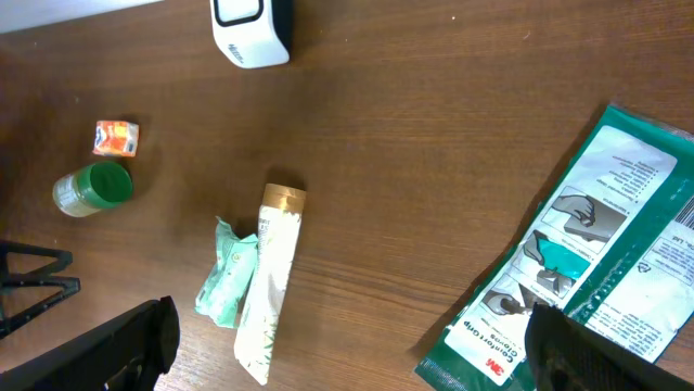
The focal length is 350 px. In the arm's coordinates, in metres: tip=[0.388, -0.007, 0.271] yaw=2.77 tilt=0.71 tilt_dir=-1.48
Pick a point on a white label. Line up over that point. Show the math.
White label: at (620, 172)
Spot straight below the gripper: (446, 281)
Gap right in the picture ~ 0.153 m
Gap up in the picture ~ 0.096 m
Picture right, in the arm's axes = (cos(yaw), sin(yaw)) = (cos(2.77), sin(2.77)) = (-0.932, 0.363)
Picture up, in the arm's axes = (-sin(yaw), cos(yaw)) = (-0.363, -0.932)
Move = gap right * picture right + gap up * picture up = 0.153 * (-0.932, 0.363) + 0.096 * (-0.363, -0.932) = (-0.177, -0.034) m
New position = tip + move = (0.388, -0.007) + (-0.177, -0.034) = (0.211, -0.041) m
Distance to move = sqrt((-0.177)**2 + (-0.034)**2) = 0.180 m
Lined up already (within 0.02 m)? 0.180 >= 0.02, so no
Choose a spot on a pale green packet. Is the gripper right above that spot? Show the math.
Pale green packet: at (225, 286)
Spot straight below the gripper: (446, 281)
Gap right in the picture ~ -0.237 m
Gap up in the picture ~ -0.009 m
Picture right, in the arm's axes = (cos(yaw), sin(yaw)) = (cos(2.77), sin(2.77)) = (-0.932, 0.363)
Picture up, in the arm's axes = (-sin(yaw), cos(yaw)) = (-0.363, -0.932)
Move = gap right * picture right + gap up * picture up = -0.237 * (-0.932, 0.363) + (-0.009) * (-0.363, -0.932) = (0.224, -0.078) m
New position = tip + move = (0.388, -0.007) + (0.224, -0.078) = (0.612, -0.085) m
Distance to move = sqrt(0.224**2 + (-0.078)**2) = 0.237 m
Lined up (within 0.02 m)? 0.237 >= 0.02, so no
